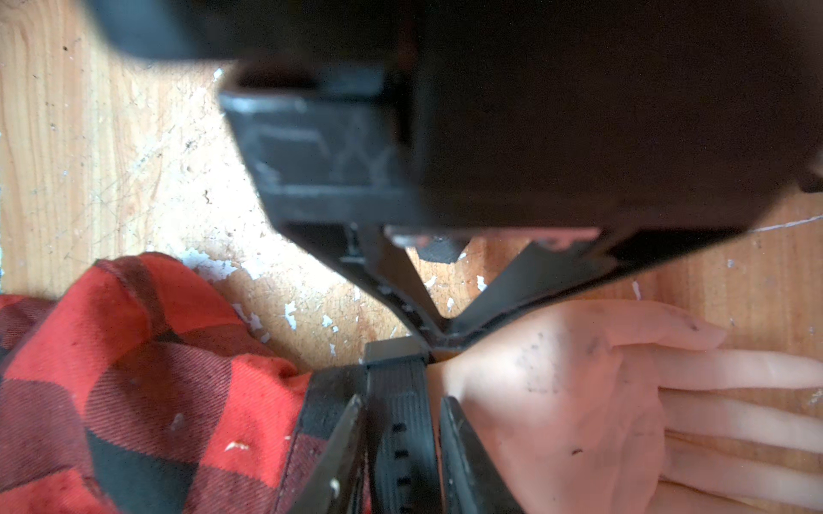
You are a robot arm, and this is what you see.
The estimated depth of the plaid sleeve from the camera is 104 millimetres.
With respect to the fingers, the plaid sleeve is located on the left.
